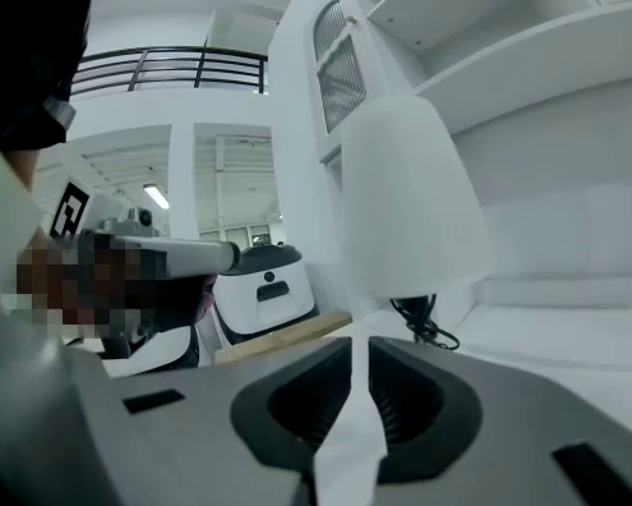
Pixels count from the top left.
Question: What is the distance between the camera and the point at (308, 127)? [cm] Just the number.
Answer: 112.9

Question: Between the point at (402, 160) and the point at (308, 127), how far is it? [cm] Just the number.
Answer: 125.8

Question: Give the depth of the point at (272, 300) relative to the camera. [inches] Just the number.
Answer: 39.2

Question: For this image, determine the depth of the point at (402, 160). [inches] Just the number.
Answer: 5.0

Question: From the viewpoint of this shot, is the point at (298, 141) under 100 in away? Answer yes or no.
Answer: yes

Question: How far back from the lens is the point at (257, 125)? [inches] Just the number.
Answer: 70.5

